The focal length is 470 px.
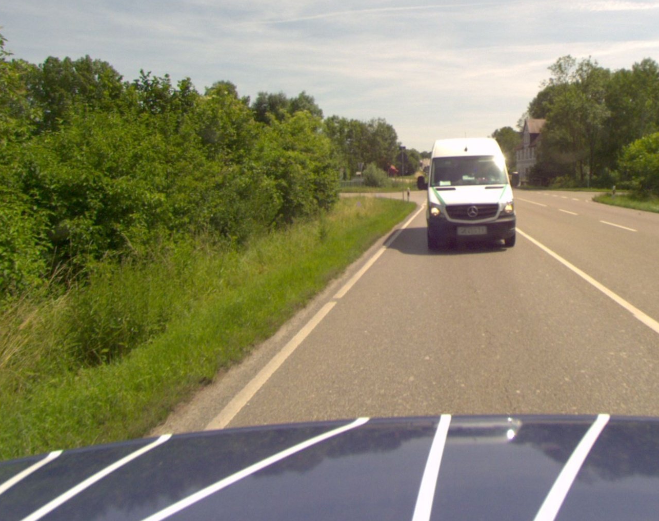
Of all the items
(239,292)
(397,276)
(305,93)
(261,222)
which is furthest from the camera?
(305,93)

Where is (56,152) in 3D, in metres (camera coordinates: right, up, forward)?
(-4.21, 1.83, 8.66)

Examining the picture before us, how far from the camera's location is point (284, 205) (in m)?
15.5

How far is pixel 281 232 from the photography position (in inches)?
632

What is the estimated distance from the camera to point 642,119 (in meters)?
45.5

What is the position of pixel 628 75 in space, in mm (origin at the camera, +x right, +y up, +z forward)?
(34803, 21263, 45892)

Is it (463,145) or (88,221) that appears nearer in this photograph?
(88,221)

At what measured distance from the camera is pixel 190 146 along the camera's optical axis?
10417 millimetres

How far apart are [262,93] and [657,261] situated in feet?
231

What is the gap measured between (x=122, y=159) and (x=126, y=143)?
997 mm

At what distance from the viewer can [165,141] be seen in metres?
11.4

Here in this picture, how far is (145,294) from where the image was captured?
6.41 meters

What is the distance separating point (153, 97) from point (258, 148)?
5.96 metres

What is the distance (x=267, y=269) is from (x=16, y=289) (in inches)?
211

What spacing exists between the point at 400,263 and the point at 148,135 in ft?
19.7

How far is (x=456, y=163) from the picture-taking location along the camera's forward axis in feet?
36.1

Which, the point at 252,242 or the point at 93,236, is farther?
the point at 252,242

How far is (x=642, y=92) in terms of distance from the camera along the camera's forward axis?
45.9m

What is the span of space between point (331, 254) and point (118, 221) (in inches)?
143

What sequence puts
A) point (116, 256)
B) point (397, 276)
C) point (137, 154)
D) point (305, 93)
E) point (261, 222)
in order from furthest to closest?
point (305, 93)
point (261, 222)
point (137, 154)
point (116, 256)
point (397, 276)

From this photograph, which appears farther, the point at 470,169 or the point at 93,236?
the point at 470,169

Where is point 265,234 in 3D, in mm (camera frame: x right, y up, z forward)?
(-1629, 789, 14160)

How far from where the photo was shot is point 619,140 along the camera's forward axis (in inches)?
1762
